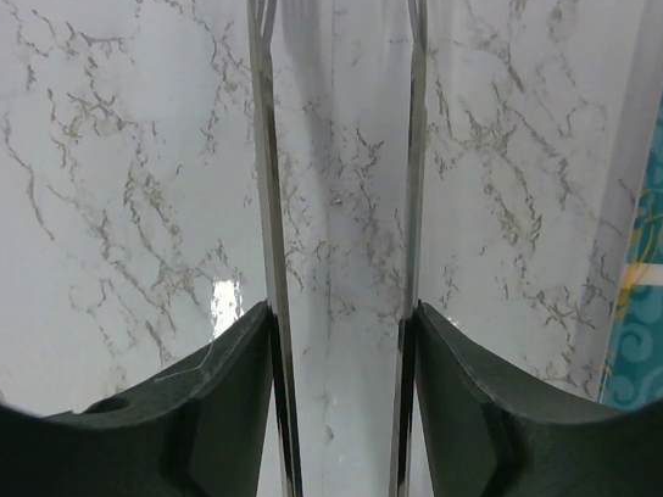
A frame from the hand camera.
**Question:** Find the depth of the point at column 326, row 82. In inches, please. Tell me briefly.
**Answer:** Approximately 7.1 in.

**Question:** Based on this photo, what's the distance between the point at column 37, row 241 and the point at column 326, row 82 (inches)? Tell me briefly.
**Answer:** 5.1 in or so.

**Question:** Give me the range from the camera to the point at column 15, row 356. In inches, please. Tell me briefly.
**Answer:** 7.7 in or so.

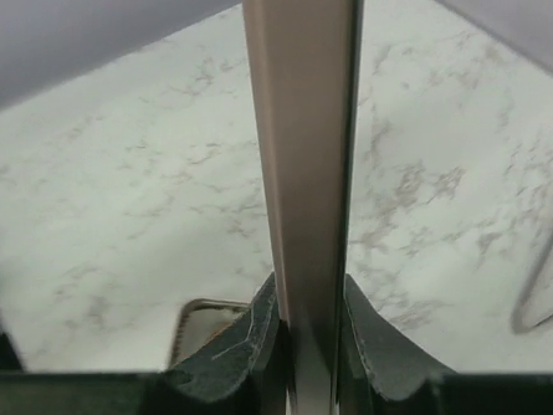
**Question:** Find the depth of the point at column 303, row 372. In inches, please. Tell me briefly.
**Answer:** Approximately 4.8 in.

**Question:** Based on this photo, what's the distance between the point at column 515, row 399 and the point at column 495, row 34 (inches)? Tell me briefly.
**Answer:** 30.0 in or so.

**Question:** Give me the range from the camera to the point at column 418, row 369. In inches, please. Tell me briefly.
**Answer:** 3.0 in or so.

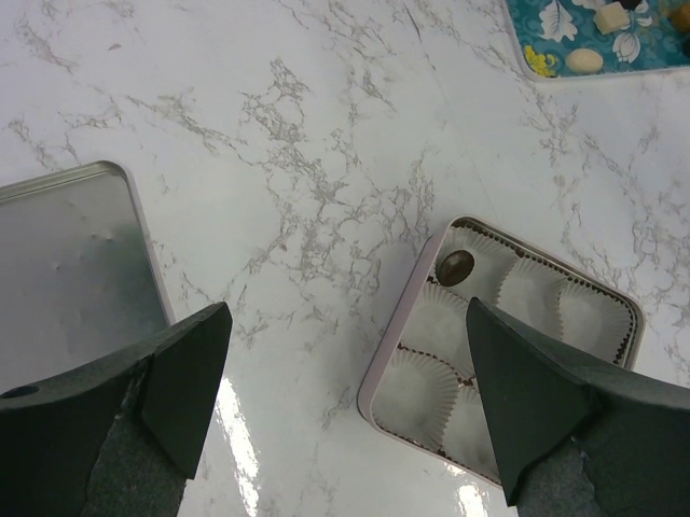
**Question:** Find the depth of the point at column 380, row 303. In inches, please. Tell me briefly.
**Answer:** Approximately 14.6 in.

**Question:** Based on this photo, what's the distance between the point at column 196, row 252 and the point at column 115, row 462 (inches)? Tell me briefly.
**Answer:** 11.8 in or so.

**Question:** Give me the range from the camera to the point at column 656, row 82. In inches, please. Tell me briefly.
**Answer:** 18.4 in or so.

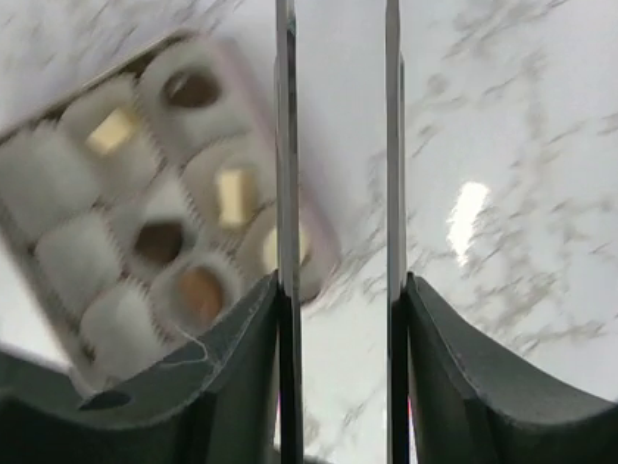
**Question:** Find the depth of the point at column 38, row 114. In inches, please. Tell me briefly.
**Answer:** Approximately 14.5 in.

**Question:** Based on this photo, what's the distance between the point at column 297, row 0 and the point at column 212, row 388 (inches)? Tell me briefly.
**Answer:** 13.1 in or so.

**Question:** Give me the range from the camera to the point at column 259, row 407. In inches, please. Tell me briefly.
**Answer:** 4.2 in or so.

